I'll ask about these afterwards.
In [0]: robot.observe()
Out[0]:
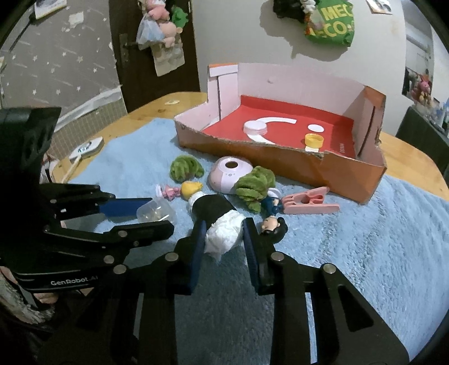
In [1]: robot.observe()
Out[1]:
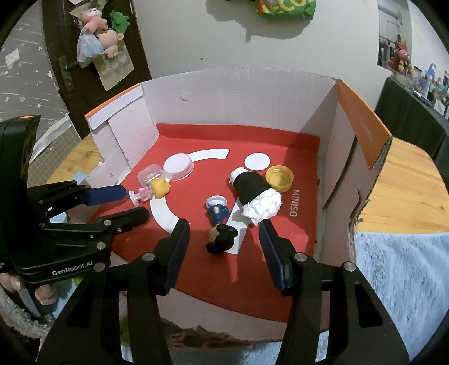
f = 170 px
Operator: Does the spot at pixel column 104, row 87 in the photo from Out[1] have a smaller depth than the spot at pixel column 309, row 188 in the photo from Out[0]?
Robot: no
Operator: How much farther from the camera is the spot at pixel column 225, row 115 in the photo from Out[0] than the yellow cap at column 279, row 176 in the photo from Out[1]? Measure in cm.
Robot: 16.4
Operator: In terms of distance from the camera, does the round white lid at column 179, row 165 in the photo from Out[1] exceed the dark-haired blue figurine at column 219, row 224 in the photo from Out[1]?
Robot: yes
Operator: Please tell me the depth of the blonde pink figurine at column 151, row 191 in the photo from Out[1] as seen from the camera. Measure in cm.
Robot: 19.1
